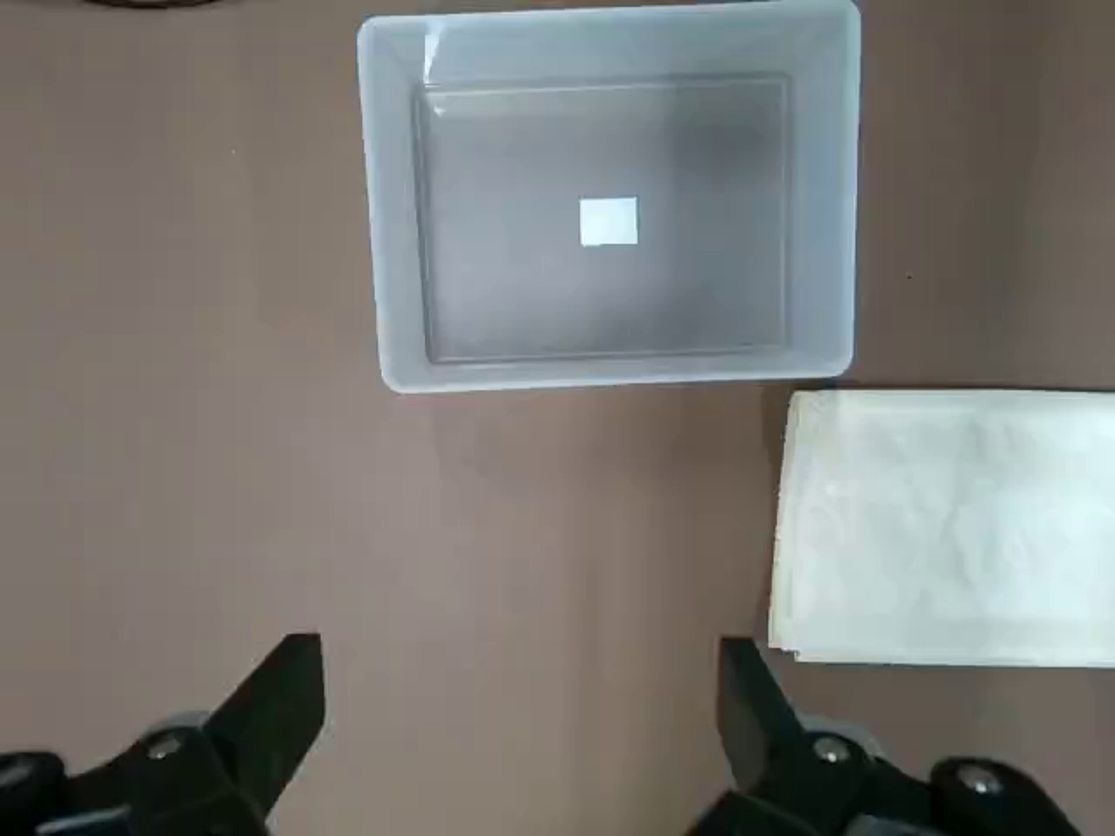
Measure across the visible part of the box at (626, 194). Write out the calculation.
Real span ≈ 32.5 cm
Edge pixels: (369, 204), (855, 186)
Apparent span = sqrt((855 - 369)^2 + (204 - 186)^2) = 486 px
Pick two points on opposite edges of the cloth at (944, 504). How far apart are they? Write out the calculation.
Real span ≈ 23.9 cm
Edge pixels: (941, 662), (947, 392)
Apparent span = sqrt((947 - 941)^2 + (662 - 392)^2) = 270 px
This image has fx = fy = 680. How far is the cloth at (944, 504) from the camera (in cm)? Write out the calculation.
Depth = focal length * real span / apparent span = 680 * 23.9 / 270 = 60.2 cm
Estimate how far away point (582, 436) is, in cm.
57.4
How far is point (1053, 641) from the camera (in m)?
0.591
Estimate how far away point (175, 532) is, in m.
0.588
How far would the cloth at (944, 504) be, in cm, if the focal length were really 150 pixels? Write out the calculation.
Depth = focal length * real span / apparent span = 150 * 23.9 / 270 = 13.3 cm
